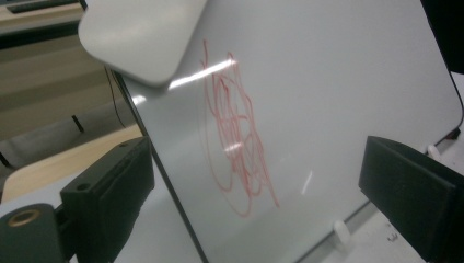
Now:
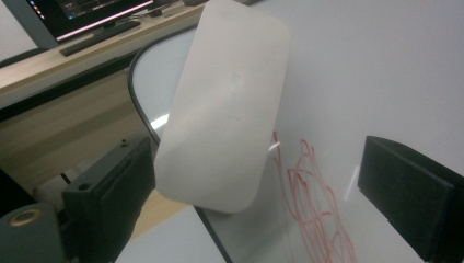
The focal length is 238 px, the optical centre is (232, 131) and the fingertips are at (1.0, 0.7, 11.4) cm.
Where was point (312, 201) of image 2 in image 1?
[231, 104]
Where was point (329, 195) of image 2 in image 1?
[247, 103]
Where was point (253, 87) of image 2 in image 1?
out of view
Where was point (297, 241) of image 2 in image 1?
[212, 133]
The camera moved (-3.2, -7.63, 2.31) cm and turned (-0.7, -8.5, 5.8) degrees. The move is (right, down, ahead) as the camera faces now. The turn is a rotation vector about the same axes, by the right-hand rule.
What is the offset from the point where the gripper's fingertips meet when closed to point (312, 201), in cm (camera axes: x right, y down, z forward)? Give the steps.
In image 1: (231, 104)
Lens distortion: small
Corrected for the turn = (231, 104) rotated by (0.7, 8.5, -5.8) degrees = (264, 99)
Disparity in y = 99 - 201 = -102 px
Pixels from centre = 99 - 131 = -32 px
Depth = (focal length × move down - pixels from centre × move ahead) / disparity = (238 × (-7.63) - (-32) × 2.31) / (-102) = (-1815.94 - (-73.92)) / (-102) = -1742.02 / (-102) = 17.1 cm
Right of the camera = (x - centre x) × depth / focal length = (312 - 232) × 17.1 / 238 = 5.7 cm
Down from the camera = (y - centre y) × depth / focal length = (201 - 131) × 17.1 / 238 = 5.0 cm
Offset = (right, down, depth) - fingertips = (5.7, 5.0, 17.1) - (1.0, 0.7, 11.4) = (4.7, 4.3, 5.7) cm
If I closed now, would that point be between the fingertips? no
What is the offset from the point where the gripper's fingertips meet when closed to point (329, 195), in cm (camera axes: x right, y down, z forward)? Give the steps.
In image 1: (247, 103)
Lens distortion: small
Corrected for the turn = (247, 103) rotated by (0.7, 8.5, -5.8) degrees = (280, 96)
Disparity in y = 96 - 195 = -99 px
Pixels from centre = 96 - 131 = -35 px
Depth = (focal length × move down - pixels from centre × move ahead) / disparity = (238 × (-7.63) - (-35) × 2.31) / (-99) = (-1815.94 - (-80.85)) / (-99) = -1735.09 / (-99) = 17.5 cm
Right of the camera = (x - centre x) × depth / focal length = (329 - 232) × 17.5 / 238 = 7.1 cm
Down from the camera = (y - centre y) × depth / focal length = (195 - 131) × 17.5 / 238 = 4.7 cm
Offset = (right, down, depth) - fingertips = (7.1, 4.7, 17.5) - (1.0, 0.7, 11.4) = (6.1, 4.0, 6.1) cm
If I closed now, would that point be between the fingertips? no
